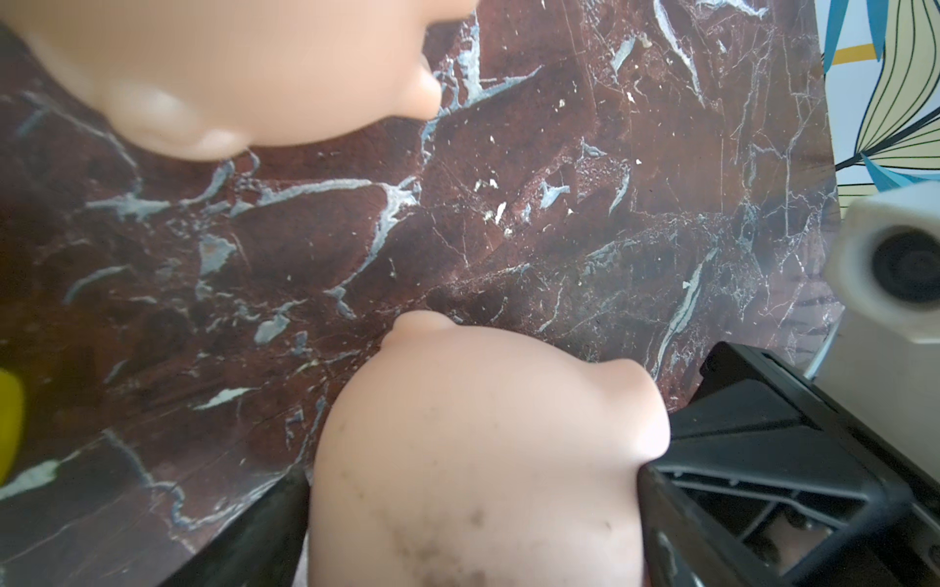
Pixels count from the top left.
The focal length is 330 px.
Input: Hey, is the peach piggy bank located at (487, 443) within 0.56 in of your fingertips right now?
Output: No
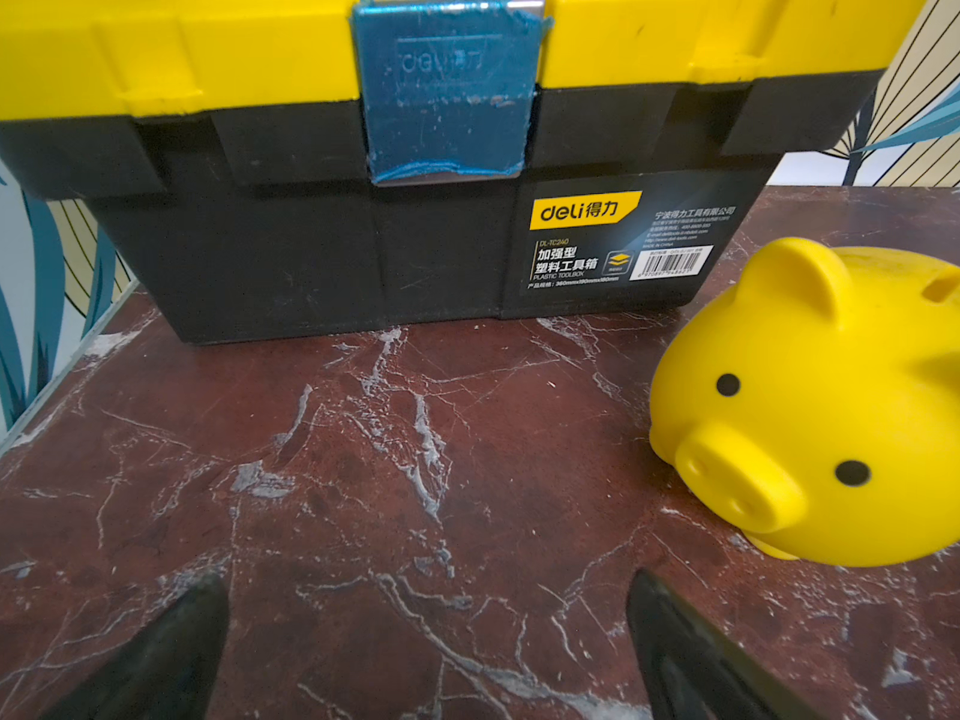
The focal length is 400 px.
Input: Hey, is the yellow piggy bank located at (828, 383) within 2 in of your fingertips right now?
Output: No
